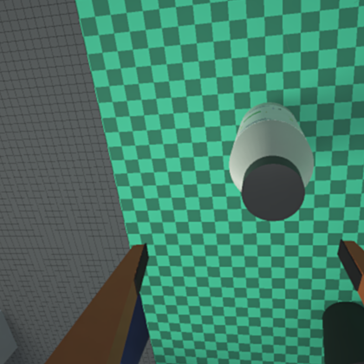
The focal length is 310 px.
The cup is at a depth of 26.3 cm.
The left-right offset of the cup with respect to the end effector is 10.8 cm to the right.
